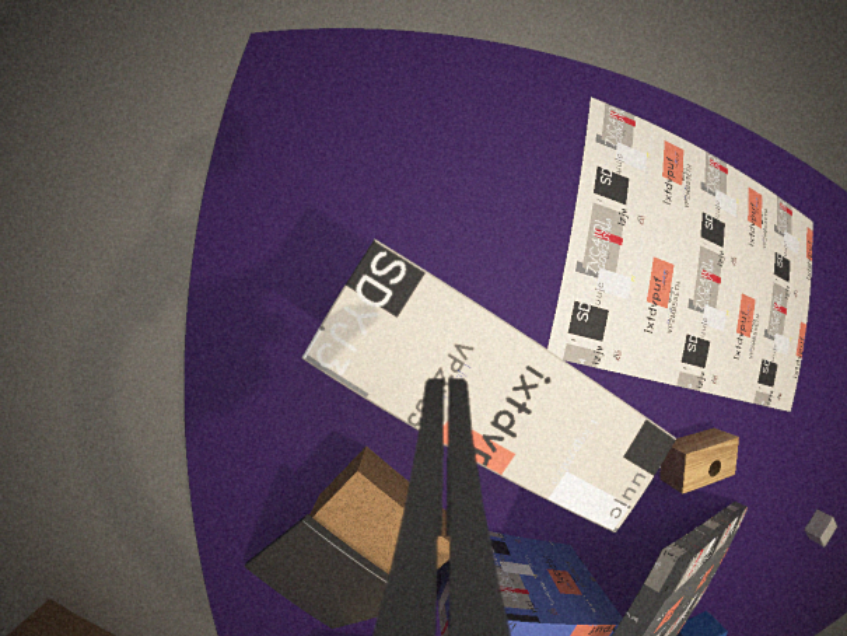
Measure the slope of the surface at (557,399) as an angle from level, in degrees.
0
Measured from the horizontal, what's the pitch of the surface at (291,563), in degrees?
26
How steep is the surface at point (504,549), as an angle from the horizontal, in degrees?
90
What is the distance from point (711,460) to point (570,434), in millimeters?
193
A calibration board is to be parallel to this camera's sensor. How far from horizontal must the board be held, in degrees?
2
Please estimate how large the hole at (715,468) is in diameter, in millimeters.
14
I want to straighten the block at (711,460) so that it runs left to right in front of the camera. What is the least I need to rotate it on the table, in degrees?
5
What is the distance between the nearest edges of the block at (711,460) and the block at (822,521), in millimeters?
257
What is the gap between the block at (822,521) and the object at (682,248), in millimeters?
188
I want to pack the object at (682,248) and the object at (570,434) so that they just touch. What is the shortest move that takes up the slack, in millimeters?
9
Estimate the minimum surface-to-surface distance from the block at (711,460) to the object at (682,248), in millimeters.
29
